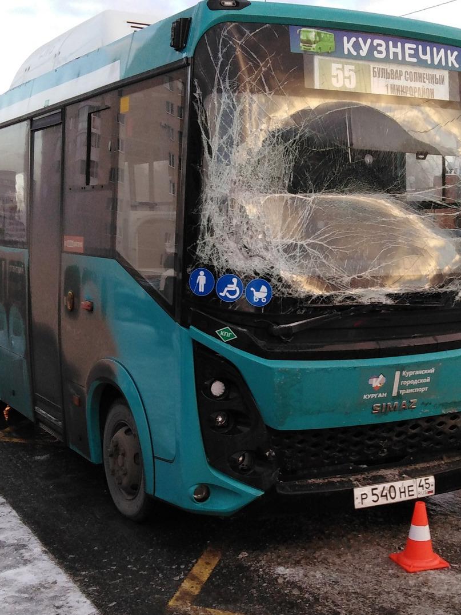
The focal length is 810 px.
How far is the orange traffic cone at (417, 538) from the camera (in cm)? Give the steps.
Opposite edges: (416, 501), (443, 568)
True size ≈ 37.4 cm
Size in pixels = √((443 - 416)² + (568 - 501)²) = 72 px
Distance from the camera = focal length × true size / size in pixels = 810 × 37.4 / 72 = 420.8 cm
